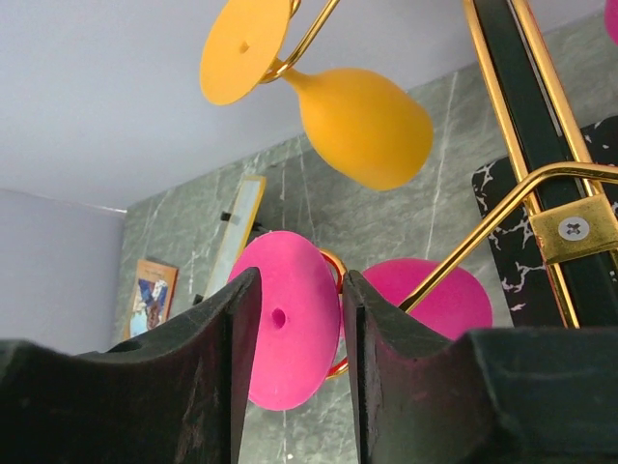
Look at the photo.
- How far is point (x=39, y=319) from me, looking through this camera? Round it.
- I'd estimate 30 in.
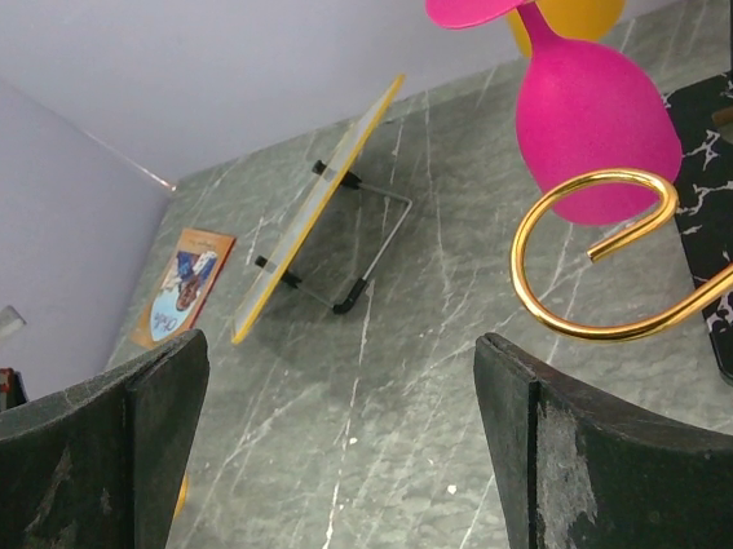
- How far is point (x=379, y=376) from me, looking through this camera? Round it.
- I'd estimate 20 in.
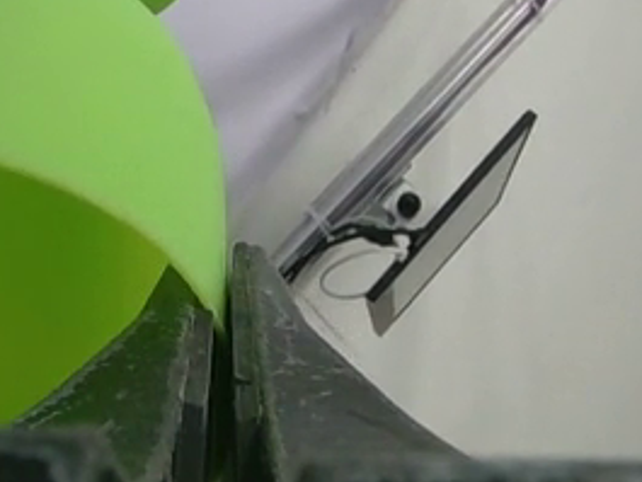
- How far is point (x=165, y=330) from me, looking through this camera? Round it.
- I'd estimate 5 in.
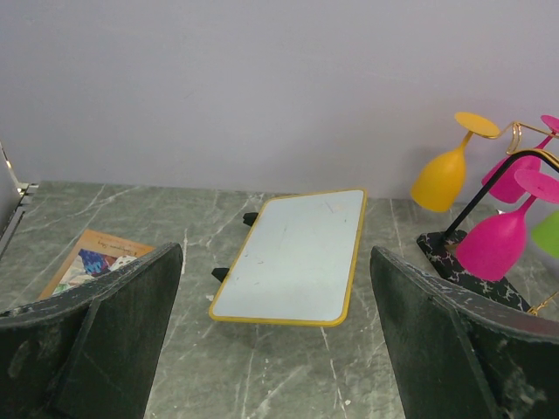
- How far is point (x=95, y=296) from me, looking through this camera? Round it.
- I'd estimate 3 in.
